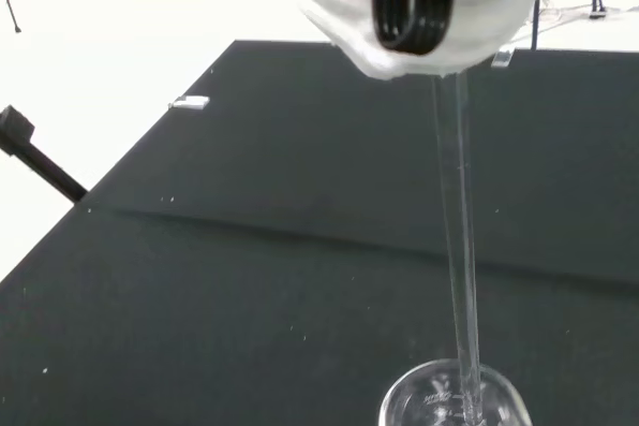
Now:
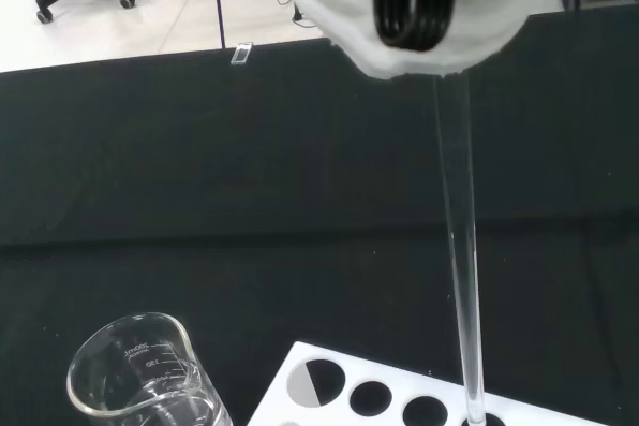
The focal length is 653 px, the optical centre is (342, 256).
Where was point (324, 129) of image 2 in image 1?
[606, 157]
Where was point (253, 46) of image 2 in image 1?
[517, 49]
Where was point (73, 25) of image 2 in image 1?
out of view
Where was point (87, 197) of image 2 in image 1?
[335, 191]
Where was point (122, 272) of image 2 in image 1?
[375, 281]
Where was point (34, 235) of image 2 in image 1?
[281, 222]
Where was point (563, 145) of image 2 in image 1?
out of view
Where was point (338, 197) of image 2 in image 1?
[629, 243]
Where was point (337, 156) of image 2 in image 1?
[625, 192]
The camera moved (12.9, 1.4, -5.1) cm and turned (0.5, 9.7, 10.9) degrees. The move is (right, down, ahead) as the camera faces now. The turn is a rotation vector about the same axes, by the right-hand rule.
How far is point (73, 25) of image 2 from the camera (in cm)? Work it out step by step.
Match in image 1: out of view, so can't triangulate
Depth: about 269.0 cm
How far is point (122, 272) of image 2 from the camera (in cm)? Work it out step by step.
Match in image 1: (375, 281)
Lens distortion: small
Corrected for the turn = (375, 281) rotated by (-0.5, -9.7, -10.9) degrees = (269, 291)
Disparity in x = 269 - 122 = 147 px
Pixels from centre = 269 - 342 = -73 px
Depth = (focal length * move right - pixels from centre * move ahead) / disparity = (653 * 12.9 - (-73) * (-5.1)) / 147 = (8423.7 - 372.3) / 147 = 8051.4 / 147 = 54.8 cm
